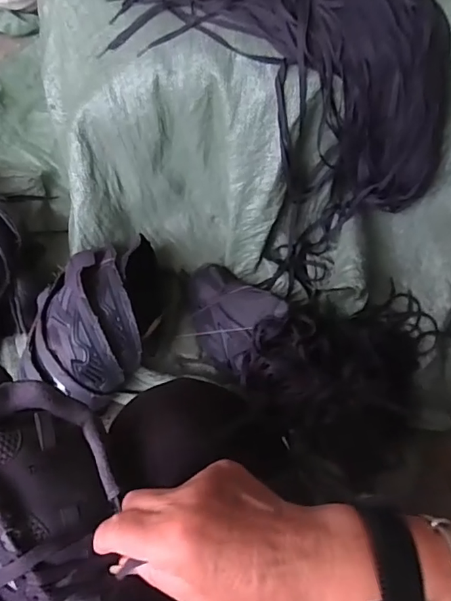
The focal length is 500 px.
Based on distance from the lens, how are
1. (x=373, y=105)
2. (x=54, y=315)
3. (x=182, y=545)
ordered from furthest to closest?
1. (x=373, y=105)
2. (x=54, y=315)
3. (x=182, y=545)

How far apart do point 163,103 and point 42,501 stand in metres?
0.609

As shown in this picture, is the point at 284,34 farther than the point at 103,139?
No

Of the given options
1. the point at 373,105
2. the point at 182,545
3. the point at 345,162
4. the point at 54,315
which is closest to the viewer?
the point at 182,545

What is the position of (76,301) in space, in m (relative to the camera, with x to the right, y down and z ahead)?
(-0.199, 0.002, 0.649)

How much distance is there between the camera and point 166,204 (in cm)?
87.7

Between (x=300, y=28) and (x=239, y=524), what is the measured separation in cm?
63.5

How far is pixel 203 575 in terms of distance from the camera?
238mm

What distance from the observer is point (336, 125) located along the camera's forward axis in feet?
2.488

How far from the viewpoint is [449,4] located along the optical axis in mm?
750

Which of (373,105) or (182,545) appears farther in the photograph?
(373,105)

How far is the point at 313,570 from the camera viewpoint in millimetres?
247

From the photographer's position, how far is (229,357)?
787 millimetres

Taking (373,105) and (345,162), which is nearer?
(373,105)

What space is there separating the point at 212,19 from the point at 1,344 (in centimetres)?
56.5

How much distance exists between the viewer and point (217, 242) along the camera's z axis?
93.7 centimetres

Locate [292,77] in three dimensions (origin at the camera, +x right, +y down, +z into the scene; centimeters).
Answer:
(8.8, -30.0, 70.1)

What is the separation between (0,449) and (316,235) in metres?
0.744

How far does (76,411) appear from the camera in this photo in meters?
0.364

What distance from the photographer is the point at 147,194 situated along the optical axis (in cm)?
85.4

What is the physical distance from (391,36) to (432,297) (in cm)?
41.6

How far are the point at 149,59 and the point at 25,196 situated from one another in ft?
1.060

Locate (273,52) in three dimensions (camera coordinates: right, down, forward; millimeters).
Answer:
(62, -332, 697)
